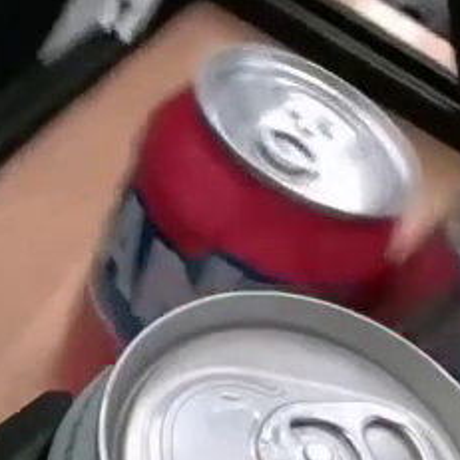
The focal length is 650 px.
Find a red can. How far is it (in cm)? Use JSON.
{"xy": [271, 194], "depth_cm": 14.2}
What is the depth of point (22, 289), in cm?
24.7
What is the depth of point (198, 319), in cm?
9.0
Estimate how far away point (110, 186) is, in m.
0.30
